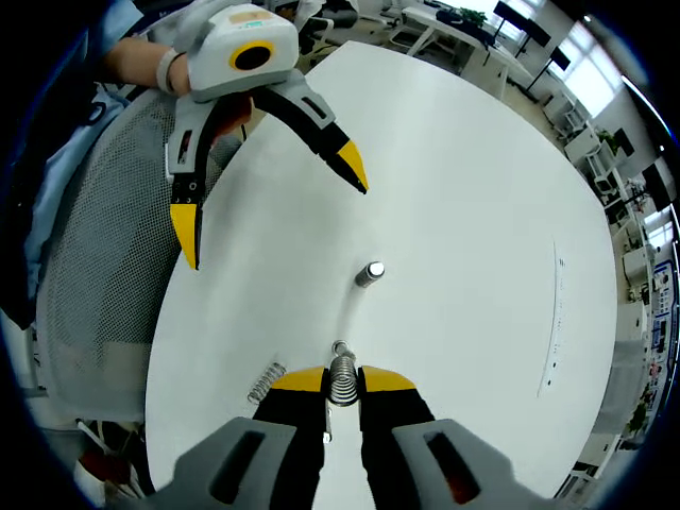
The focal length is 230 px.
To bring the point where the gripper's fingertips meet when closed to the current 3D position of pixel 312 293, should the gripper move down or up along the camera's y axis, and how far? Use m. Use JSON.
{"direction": "up", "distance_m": 0.030}

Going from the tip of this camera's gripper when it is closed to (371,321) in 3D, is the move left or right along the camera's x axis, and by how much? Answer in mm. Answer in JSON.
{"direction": "right", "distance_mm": 25}

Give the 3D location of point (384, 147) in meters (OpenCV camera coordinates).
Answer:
(0.058, -0.169, 0.292)

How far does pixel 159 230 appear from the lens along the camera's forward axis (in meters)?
0.224

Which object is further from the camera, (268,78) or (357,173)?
(357,173)

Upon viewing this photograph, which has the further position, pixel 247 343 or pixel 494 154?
pixel 494 154

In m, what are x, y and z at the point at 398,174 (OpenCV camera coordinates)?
(0.074, -0.120, 0.282)

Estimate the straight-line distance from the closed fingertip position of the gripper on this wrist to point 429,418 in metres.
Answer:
0.071

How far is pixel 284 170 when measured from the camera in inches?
10.38

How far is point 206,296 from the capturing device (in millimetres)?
215

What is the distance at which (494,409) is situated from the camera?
0.705 feet

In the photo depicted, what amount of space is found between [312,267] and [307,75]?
0.389 meters

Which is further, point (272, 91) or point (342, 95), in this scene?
point (342, 95)

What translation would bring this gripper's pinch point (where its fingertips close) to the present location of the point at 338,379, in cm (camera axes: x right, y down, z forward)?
(-0.7, -0.4, -2.4)

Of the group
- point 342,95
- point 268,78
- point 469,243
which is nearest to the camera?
point 268,78

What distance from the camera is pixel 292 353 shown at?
0.213 meters

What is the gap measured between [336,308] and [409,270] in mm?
94

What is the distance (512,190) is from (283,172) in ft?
1.281

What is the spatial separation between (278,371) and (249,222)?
168mm

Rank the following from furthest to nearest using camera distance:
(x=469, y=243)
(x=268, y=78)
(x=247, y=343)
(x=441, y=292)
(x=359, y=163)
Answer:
(x=469, y=243) > (x=441, y=292) > (x=247, y=343) > (x=359, y=163) > (x=268, y=78)

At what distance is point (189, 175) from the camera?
0.121m

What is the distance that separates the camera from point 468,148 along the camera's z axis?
32.0cm

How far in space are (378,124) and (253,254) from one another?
0.884 feet

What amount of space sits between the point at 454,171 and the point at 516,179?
0.175 meters

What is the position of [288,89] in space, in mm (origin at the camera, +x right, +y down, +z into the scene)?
(-46, -143, 140)

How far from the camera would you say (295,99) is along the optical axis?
0.146m

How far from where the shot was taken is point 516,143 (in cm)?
36.3
